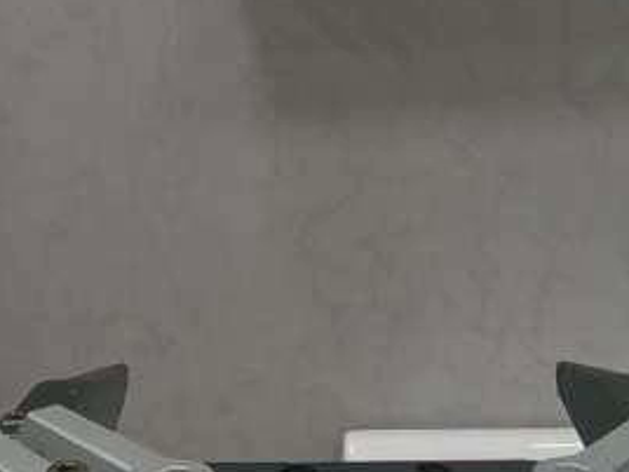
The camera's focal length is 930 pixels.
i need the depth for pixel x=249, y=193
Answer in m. Approx. 0.686 m
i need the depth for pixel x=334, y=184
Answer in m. Approx. 0.682 m
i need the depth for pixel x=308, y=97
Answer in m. Approx. 0.669 m
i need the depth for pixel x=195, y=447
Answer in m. Approx. 0.734 m
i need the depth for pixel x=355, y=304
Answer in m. Approx. 0.702 m
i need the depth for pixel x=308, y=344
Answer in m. Approx. 0.711 m
